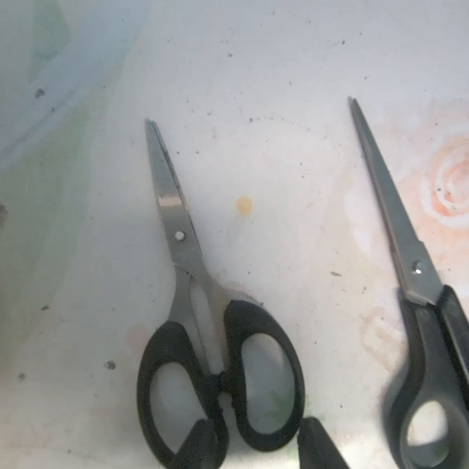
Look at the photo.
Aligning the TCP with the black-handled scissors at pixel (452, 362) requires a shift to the right.
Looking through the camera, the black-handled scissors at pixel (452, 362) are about 0.105 meters away.
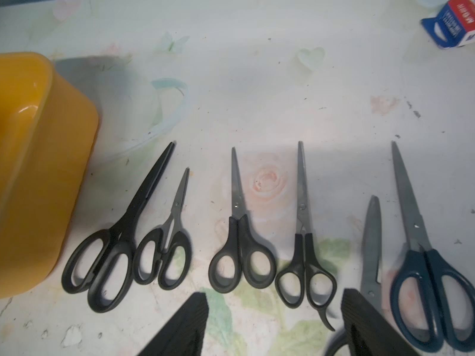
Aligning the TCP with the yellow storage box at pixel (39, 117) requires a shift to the left.
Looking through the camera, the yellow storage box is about 0.184 meters away.
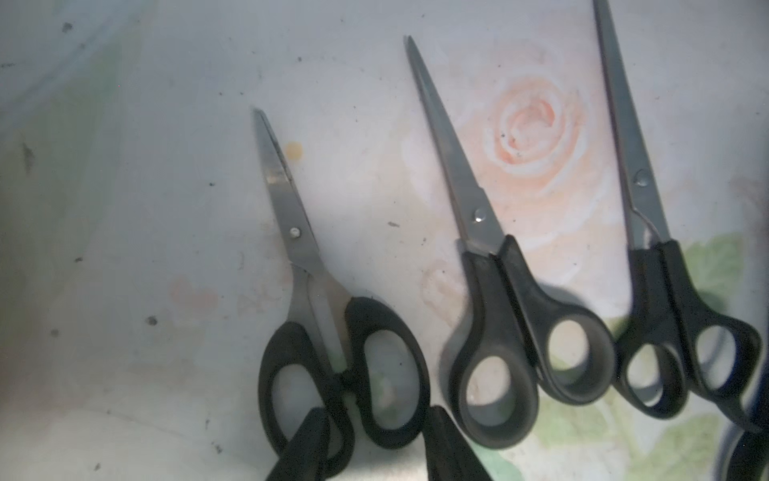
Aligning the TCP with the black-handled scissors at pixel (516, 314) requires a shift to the right.
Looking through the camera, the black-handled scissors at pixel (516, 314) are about 0.096 meters away.
